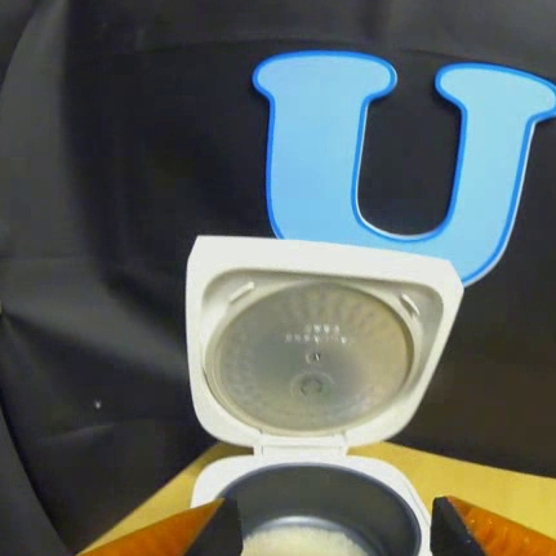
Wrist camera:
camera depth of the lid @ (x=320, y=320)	35.7 cm
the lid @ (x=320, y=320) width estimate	23.5 cm
